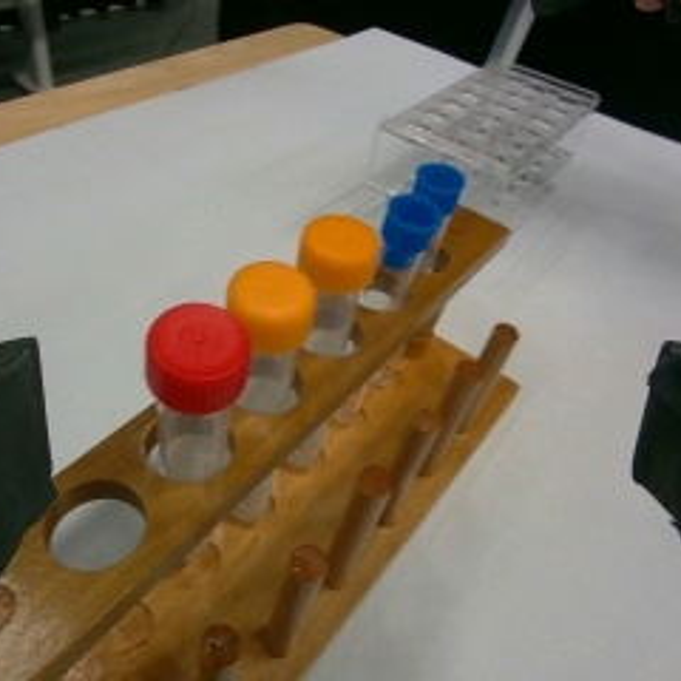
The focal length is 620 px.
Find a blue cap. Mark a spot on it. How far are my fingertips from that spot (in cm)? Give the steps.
Where the fingertips would meet: at (336, 382), depth ≈ 11.4 cm
Blue cap: at (415, 219), depth ≈ 18.7 cm
Forward = object depth - fingertip depth = 18.7 - 11.4 = 7.3 cm
Right of the fingertips ≈ 3.0 cm
Down from the fingertips ≈ -4.4 cm
Straight-line distance = √(forward² + right² + down²) = √(7.3² + 3.0² + (-4.4)²) = 9.0 cm
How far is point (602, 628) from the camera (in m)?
0.223
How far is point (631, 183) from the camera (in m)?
0.478
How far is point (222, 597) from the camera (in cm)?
20.0
